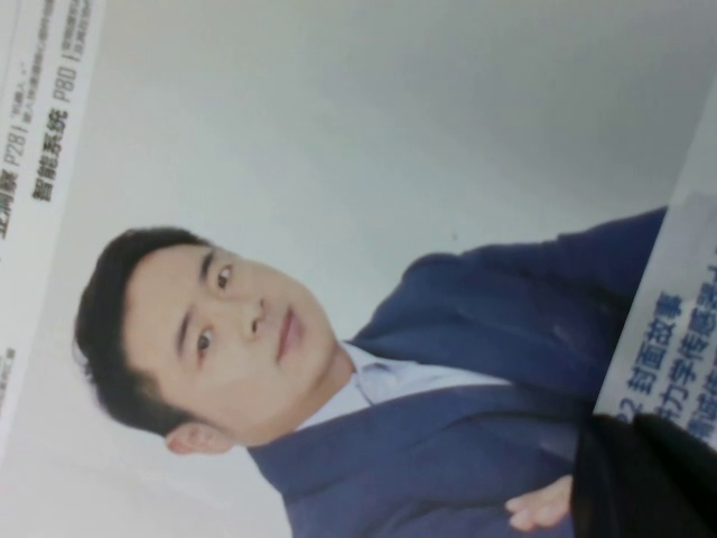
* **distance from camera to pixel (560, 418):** 135 millimeters
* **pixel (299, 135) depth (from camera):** 146 millimeters
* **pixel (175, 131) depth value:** 154 millimeters
